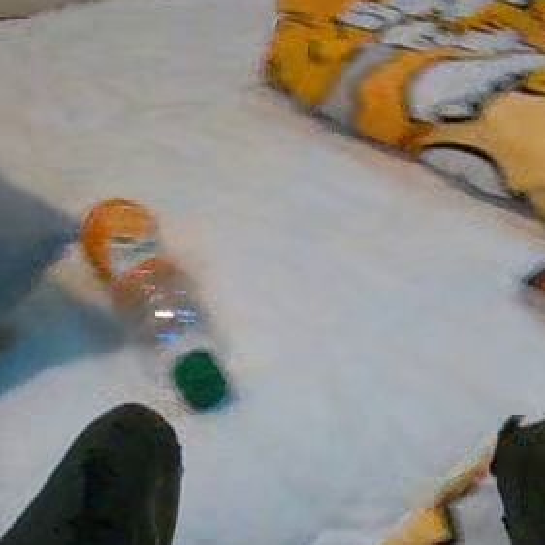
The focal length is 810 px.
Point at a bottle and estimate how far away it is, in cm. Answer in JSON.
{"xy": [152, 291], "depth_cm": 48.5}
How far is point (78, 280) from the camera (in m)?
0.570
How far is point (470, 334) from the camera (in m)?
0.470
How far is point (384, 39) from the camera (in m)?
0.874
